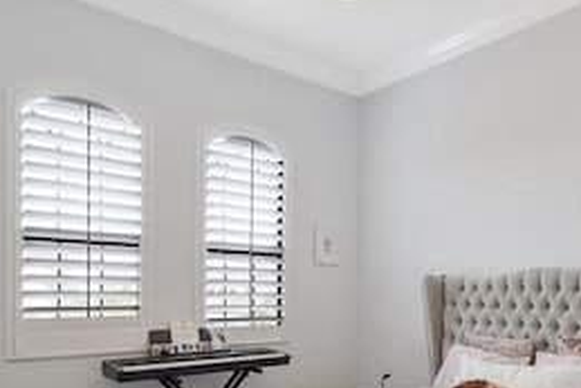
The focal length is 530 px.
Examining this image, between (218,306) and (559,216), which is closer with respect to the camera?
(559,216)

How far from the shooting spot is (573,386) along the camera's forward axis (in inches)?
100.0

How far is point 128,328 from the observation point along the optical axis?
3697mm

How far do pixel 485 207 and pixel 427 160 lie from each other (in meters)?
0.75

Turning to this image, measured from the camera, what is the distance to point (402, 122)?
4.91 meters

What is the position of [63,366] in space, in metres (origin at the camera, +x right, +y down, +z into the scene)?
(-1.48, 1.17, 3.41)

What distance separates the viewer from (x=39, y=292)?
3.44 meters

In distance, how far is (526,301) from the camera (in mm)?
3453

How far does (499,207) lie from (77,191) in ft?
9.85

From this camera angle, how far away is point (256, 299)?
14.4ft

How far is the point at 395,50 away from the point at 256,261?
2168 mm

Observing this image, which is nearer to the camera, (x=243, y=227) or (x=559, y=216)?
(x=559, y=216)

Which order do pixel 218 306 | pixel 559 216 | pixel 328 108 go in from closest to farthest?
pixel 559 216 < pixel 218 306 < pixel 328 108

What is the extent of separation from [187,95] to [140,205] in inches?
37.1

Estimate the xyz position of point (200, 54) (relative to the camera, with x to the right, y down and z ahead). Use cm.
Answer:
(-66, -99, 440)

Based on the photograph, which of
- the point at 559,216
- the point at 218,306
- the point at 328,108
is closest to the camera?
the point at 559,216

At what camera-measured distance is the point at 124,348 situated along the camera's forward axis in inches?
143

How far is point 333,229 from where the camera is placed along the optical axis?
4.98 meters

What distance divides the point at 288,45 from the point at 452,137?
1.58 metres

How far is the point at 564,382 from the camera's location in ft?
8.40

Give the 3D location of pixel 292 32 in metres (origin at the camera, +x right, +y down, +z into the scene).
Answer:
(0.05, -1.21, 4.57)

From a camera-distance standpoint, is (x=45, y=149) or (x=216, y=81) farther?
(x=216, y=81)

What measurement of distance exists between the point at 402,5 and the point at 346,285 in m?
2.40
